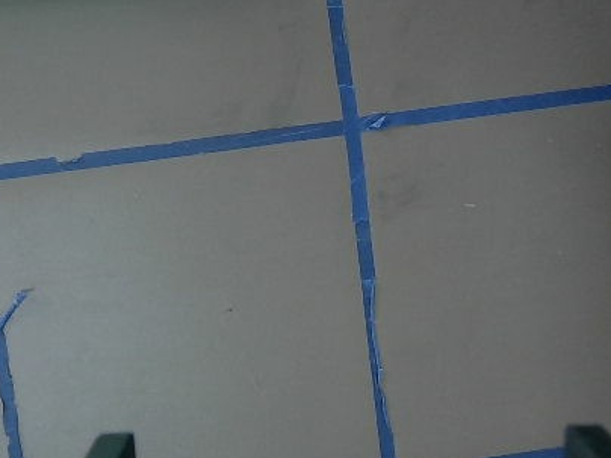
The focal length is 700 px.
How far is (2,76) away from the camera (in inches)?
17.05

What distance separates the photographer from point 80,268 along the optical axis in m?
0.45

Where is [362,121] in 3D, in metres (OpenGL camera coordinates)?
(0.037, 0.070, -0.452)

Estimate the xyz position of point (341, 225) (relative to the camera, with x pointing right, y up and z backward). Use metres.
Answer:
(0.023, 0.002, -0.461)

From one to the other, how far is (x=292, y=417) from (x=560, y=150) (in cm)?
25.1

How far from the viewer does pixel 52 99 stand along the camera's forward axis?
0.44 m

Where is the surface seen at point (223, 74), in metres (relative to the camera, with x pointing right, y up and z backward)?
(-0.053, 0.098, -0.442)

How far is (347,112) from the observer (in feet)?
1.48

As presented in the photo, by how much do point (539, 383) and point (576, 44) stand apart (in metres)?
0.23

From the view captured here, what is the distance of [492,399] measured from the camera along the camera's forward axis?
48.4 centimetres

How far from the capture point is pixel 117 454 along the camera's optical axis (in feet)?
0.45

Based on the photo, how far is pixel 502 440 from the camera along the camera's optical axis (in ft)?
1.60

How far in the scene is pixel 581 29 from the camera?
45.3 centimetres

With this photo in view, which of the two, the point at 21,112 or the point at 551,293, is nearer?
the point at 21,112

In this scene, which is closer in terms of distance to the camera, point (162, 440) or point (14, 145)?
point (14, 145)

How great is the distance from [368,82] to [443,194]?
8.8cm

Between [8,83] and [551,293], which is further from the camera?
[551,293]

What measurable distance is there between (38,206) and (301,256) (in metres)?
0.17

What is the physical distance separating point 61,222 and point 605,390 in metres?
0.38

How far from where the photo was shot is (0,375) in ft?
1.51
